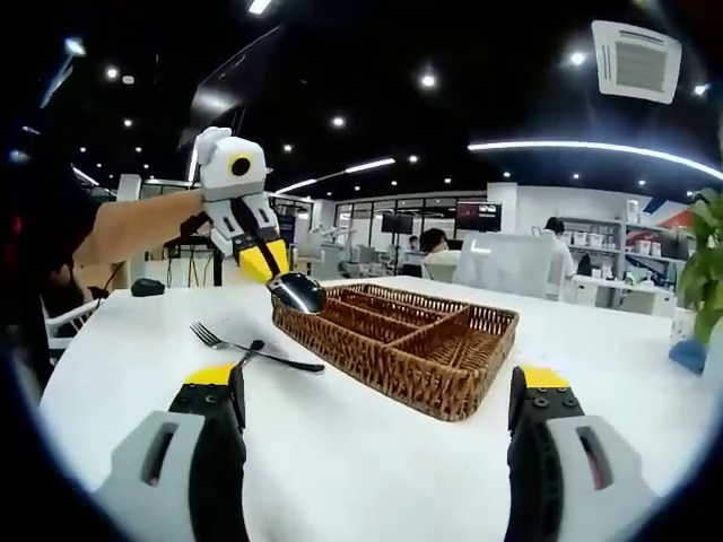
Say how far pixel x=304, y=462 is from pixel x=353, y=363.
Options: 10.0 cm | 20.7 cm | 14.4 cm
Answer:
14.4 cm
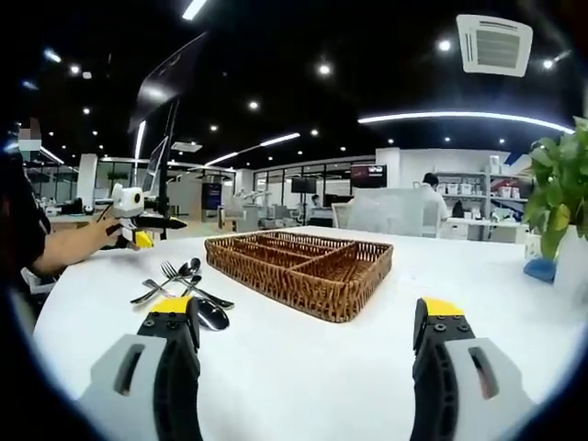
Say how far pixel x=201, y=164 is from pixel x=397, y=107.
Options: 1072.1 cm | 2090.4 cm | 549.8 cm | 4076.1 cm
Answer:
549.8 cm
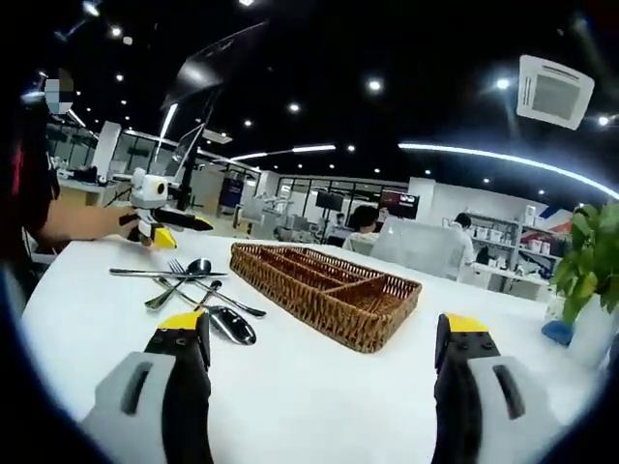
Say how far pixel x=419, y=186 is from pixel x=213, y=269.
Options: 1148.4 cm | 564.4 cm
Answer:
564.4 cm
